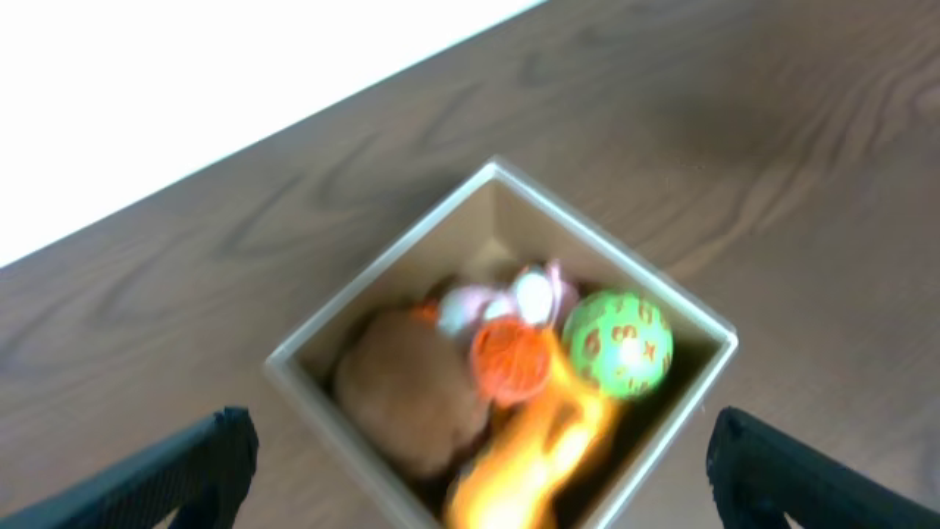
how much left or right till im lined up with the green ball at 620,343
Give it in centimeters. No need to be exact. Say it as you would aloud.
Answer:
Eight centimetres right.
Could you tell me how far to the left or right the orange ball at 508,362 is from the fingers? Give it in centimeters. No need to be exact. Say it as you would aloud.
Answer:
Two centimetres right.
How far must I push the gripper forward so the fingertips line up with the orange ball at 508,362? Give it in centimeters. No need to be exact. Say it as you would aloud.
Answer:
Sixteen centimetres.
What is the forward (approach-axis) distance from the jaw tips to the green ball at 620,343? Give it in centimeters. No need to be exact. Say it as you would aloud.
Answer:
Fifteen centimetres.
